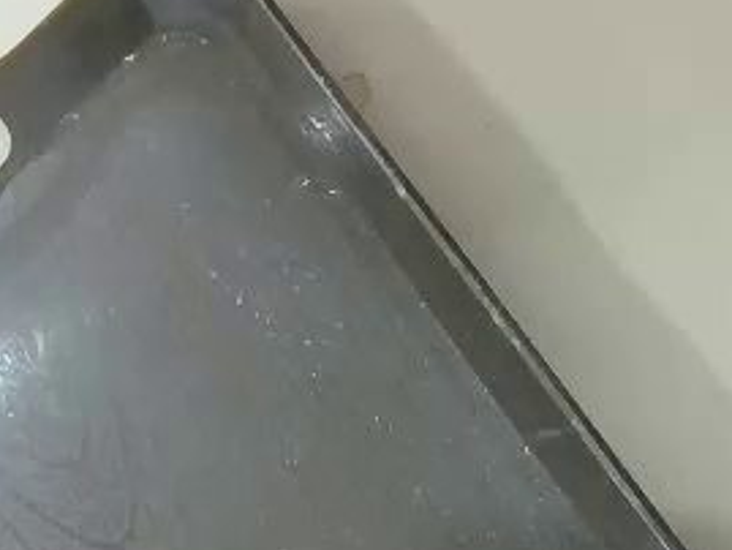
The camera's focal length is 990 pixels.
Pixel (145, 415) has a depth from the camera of 29.6 cm.
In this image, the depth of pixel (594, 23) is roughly 26.8 cm.
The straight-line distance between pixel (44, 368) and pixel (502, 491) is 16.0 cm.
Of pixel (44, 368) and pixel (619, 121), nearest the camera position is pixel (619, 121).
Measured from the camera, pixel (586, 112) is 26.3 cm away.
